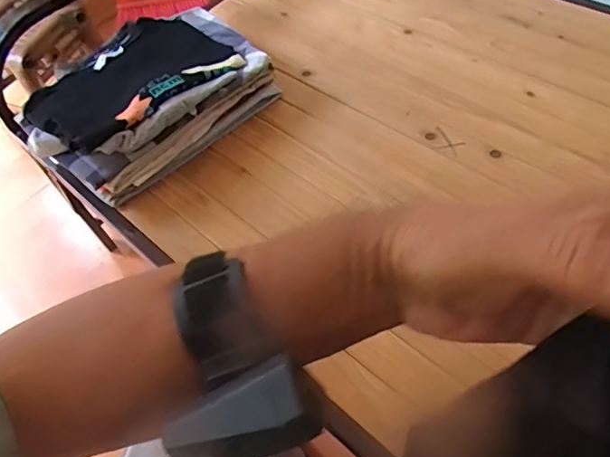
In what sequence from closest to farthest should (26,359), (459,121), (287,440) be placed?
(287,440), (26,359), (459,121)

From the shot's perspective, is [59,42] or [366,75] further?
[59,42]

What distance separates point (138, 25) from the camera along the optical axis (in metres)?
0.848

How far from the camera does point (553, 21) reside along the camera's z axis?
2.827 ft

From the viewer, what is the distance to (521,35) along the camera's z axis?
0.850 metres

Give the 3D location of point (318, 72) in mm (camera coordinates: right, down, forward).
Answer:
(22, -260, 861)

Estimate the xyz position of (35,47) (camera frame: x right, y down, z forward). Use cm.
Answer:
(-71.6, -48.1, 136.6)

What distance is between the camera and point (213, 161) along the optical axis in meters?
0.777

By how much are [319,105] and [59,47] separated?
3.335 feet

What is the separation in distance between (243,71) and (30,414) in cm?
62.6

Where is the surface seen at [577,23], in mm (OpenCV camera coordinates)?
(447, -335, 844)

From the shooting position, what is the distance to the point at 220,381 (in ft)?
0.761

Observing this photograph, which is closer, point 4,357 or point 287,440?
point 287,440

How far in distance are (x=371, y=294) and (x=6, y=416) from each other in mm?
177

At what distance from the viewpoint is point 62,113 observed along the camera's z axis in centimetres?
73.4

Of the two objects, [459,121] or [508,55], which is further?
[508,55]

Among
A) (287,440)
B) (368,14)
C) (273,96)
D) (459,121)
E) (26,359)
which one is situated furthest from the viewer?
(368,14)

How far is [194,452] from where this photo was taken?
0.225m

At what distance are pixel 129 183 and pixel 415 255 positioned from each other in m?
0.595

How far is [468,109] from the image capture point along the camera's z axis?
2.509 ft

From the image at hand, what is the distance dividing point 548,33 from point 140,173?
68.5 centimetres

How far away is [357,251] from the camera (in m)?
0.230

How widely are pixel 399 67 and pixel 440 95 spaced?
0.099 m
